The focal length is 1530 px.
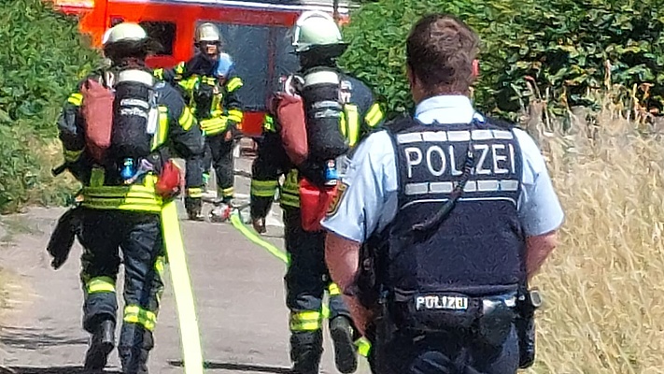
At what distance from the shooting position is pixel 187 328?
7.75 meters

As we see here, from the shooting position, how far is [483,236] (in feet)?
14.6

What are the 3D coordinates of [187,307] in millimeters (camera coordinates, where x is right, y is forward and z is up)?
(-738, 7809, -612)

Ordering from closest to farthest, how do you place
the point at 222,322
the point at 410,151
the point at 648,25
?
the point at 410,151 → the point at 222,322 → the point at 648,25

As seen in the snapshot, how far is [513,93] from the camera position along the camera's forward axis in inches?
486

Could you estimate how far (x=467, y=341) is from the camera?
443 cm

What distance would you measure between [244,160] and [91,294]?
16.2 meters

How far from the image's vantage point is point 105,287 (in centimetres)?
738

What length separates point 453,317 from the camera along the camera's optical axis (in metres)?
4.37

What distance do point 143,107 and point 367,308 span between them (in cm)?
270

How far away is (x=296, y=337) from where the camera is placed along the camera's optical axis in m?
7.44

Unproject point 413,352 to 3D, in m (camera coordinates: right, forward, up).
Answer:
(0.24, 4.44, -0.48)

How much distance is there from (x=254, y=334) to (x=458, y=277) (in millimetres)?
5271

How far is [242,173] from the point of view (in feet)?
68.3

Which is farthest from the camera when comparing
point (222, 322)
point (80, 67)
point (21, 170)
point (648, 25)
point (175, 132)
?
point (80, 67)

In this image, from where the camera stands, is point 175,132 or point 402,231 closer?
point 402,231

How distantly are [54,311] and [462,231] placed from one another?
244 inches

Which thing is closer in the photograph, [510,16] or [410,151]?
[410,151]

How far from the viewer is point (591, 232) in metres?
7.98

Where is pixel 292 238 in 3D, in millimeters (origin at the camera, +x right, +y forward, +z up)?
(-189, 7371, -250)

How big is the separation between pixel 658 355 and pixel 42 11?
11861 millimetres

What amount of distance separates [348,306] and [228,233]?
980 cm

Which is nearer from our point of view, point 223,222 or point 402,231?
point 402,231
